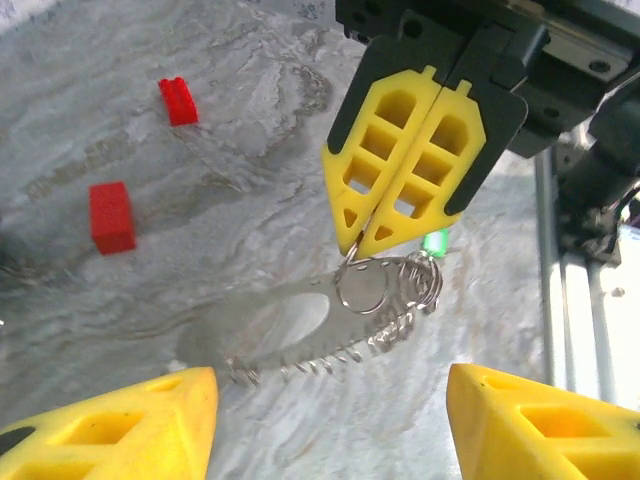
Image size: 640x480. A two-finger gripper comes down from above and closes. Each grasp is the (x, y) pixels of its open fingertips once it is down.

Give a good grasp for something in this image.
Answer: [[156, 108], [200, 101]]

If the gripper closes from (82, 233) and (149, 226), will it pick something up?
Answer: Yes

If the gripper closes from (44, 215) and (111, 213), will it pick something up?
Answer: No

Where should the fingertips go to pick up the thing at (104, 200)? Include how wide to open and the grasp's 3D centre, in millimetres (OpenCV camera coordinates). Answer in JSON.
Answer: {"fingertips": [[84, 228], [146, 218]], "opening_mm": 53, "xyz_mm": [-193, -16, 360]}

